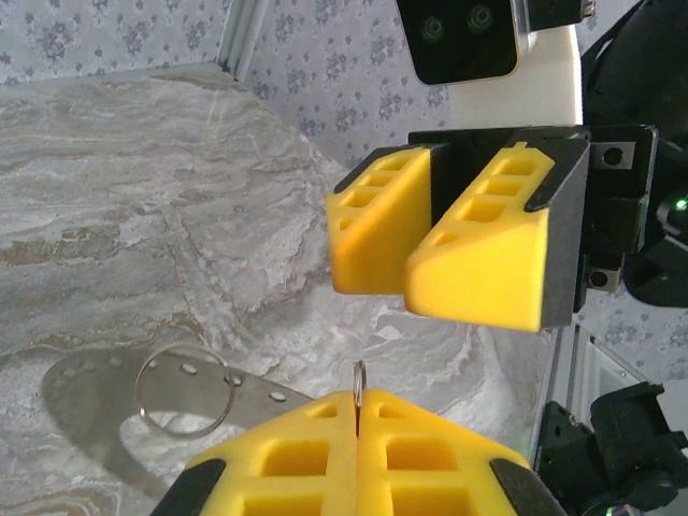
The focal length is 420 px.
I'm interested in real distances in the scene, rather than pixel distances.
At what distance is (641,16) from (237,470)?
0.236 meters

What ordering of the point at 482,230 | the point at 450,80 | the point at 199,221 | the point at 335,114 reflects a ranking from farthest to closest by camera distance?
the point at 335,114 → the point at 199,221 → the point at 450,80 → the point at 482,230

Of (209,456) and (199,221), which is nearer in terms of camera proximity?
(209,456)

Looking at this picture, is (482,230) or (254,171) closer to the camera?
(482,230)

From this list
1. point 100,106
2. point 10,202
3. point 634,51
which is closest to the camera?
point 634,51

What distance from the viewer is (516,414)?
0.496m

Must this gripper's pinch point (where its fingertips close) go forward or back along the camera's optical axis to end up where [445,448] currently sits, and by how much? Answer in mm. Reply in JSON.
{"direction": "back", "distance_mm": 25}

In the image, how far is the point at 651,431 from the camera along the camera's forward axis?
361mm

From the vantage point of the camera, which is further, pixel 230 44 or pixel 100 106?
pixel 230 44

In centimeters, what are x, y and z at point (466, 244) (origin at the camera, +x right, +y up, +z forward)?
(2.9, 0.3, 10.4)

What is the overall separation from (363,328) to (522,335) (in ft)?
0.886

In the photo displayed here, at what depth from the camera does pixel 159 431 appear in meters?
0.316

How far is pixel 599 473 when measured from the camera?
40.0 cm

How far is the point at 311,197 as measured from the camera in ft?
1.957

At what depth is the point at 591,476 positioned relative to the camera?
404 millimetres

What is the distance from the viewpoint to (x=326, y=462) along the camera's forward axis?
0.068 metres

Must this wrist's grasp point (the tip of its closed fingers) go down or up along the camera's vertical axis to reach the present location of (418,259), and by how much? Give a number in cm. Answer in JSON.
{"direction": "up", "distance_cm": 3.5}

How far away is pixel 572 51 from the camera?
146 millimetres

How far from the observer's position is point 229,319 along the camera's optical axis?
0.407 meters

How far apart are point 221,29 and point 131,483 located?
2.358ft

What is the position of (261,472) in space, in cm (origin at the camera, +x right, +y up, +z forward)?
(-1.3, -3.3, 6.4)

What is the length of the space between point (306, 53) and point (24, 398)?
0.646 metres

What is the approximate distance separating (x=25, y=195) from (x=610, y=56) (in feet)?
1.555

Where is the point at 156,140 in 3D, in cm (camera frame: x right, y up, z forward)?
(-24.4, 15.0, 53.1)

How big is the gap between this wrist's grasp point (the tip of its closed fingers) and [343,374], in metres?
0.342

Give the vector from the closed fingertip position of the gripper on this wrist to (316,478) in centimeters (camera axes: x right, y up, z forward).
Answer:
(-0.6, 0.4, -3.4)

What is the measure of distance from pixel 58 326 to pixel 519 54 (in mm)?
367
